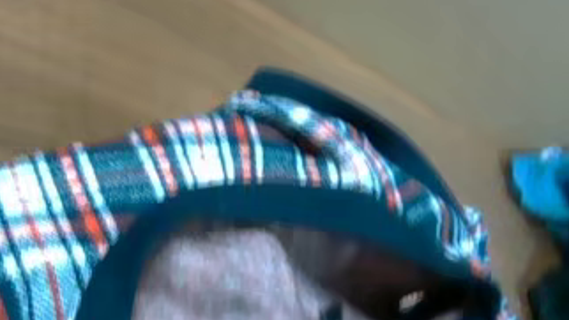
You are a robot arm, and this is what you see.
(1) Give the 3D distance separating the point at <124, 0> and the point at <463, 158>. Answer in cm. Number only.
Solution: 38.6
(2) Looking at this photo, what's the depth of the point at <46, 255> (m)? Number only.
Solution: 0.176
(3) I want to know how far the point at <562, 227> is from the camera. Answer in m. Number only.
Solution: 0.651
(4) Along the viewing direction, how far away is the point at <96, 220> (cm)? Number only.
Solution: 19.2
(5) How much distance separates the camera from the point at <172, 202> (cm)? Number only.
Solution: 20.8
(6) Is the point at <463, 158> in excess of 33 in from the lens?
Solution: No.
